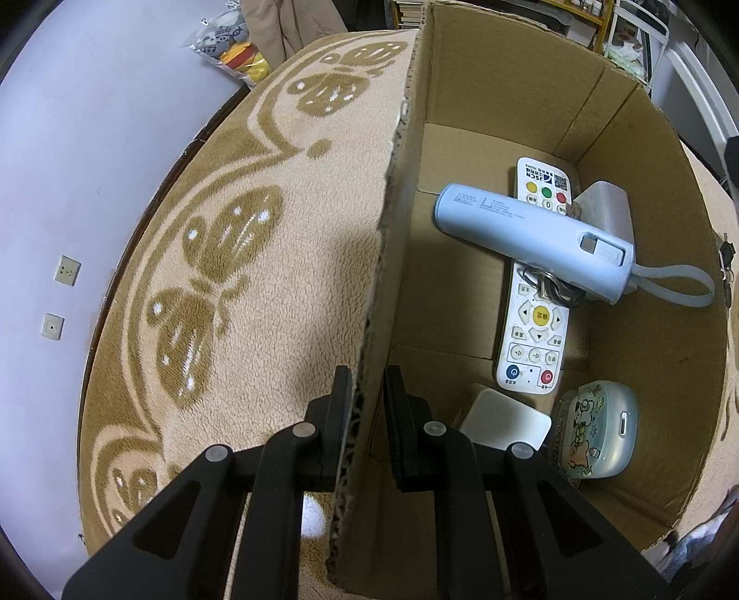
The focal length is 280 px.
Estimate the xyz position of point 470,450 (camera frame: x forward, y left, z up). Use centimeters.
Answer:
(6.6, -2.8, -4.0)

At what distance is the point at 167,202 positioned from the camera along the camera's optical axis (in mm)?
250

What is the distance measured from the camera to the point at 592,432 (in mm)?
91

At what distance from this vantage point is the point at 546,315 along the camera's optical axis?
0.135m

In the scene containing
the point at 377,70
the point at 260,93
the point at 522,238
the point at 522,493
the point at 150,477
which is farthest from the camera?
the point at 260,93

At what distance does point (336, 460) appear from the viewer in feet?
0.221

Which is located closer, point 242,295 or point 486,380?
point 486,380

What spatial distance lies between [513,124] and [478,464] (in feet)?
0.690

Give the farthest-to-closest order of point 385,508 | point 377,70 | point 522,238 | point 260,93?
point 260,93 > point 377,70 > point 385,508 > point 522,238

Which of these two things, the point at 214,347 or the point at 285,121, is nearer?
the point at 214,347

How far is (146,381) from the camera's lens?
0.196m

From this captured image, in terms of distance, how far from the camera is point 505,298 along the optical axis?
152 millimetres

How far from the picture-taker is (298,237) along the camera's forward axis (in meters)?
0.194

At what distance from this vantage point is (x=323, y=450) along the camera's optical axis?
0.071 meters

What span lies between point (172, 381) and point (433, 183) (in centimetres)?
24.9

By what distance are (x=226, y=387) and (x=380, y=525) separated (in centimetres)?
13.7

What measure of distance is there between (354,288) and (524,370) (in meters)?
0.111

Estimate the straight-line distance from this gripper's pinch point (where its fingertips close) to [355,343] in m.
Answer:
0.039

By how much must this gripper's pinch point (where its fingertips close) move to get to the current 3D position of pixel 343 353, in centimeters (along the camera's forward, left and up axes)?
(3.7, 1.3, 0.4)

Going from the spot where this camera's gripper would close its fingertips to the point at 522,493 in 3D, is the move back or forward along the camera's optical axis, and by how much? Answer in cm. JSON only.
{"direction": "back", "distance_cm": 8.2}

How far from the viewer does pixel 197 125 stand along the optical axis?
0.774 meters

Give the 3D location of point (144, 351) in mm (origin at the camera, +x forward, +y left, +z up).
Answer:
(203, 205, -46)

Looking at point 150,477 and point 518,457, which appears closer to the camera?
point 518,457

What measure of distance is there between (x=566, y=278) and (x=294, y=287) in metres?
0.159

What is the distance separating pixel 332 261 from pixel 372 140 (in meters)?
0.111

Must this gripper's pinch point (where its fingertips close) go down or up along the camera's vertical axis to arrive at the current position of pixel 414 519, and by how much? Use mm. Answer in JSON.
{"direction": "down", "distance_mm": 95}

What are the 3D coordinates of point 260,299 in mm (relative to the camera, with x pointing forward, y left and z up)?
(187, 72, 1)
